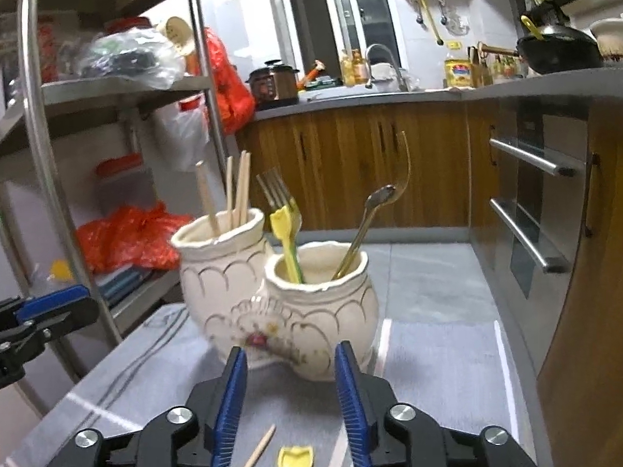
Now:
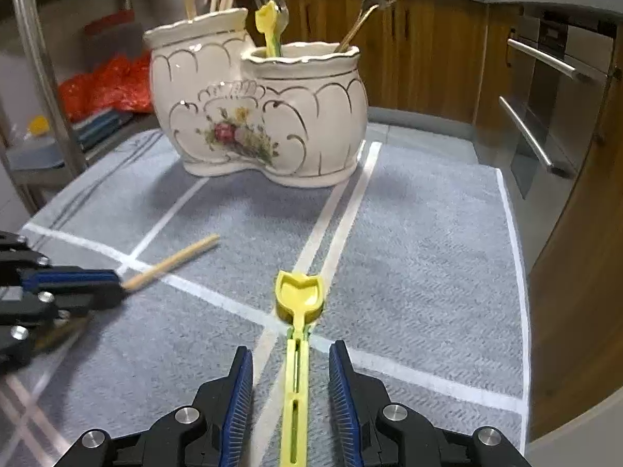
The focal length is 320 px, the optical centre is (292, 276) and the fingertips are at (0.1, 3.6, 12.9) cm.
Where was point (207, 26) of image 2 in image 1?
[230, 245]
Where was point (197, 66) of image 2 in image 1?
[227, 285]
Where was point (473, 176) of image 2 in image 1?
[473, 337]
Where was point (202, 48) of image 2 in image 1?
[230, 267]
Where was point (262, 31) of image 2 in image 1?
[279, 237]
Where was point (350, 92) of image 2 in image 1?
[364, 303]
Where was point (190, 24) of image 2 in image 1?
[215, 244]
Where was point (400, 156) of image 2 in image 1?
[409, 334]
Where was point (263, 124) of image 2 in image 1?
[292, 340]
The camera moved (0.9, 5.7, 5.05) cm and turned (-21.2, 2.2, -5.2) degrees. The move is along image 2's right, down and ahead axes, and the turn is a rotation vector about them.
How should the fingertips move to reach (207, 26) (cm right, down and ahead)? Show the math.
Same point in image 1: (230, 245)
Lens distortion: too large to triangulate
Depth ~ 16.0 cm
Right of the camera ~ -5.8 cm
Down from the camera ~ -16.8 cm
From the fingertips = (right, down, depth) - fingertips = (-5.8, -16.8, 16.0) - (0.1, 3.6, 12.9) = (-5.9, -20.4, 3.1) cm
Between the fingers? no
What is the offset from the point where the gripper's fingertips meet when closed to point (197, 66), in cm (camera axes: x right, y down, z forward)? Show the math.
Same point in image 1: (227, 285)
Lens distortion: too large to triangulate
Depth ~ 17.7 cm
Right of the camera ~ -6.6 cm
Down from the camera ~ -14.4 cm
From the fingertips = (right, down, depth) - fingertips = (-6.6, -14.4, 17.7) - (0.1, 3.6, 12.9) = (-6.7, -18.0, 4.8) cm
Between the fingers? no
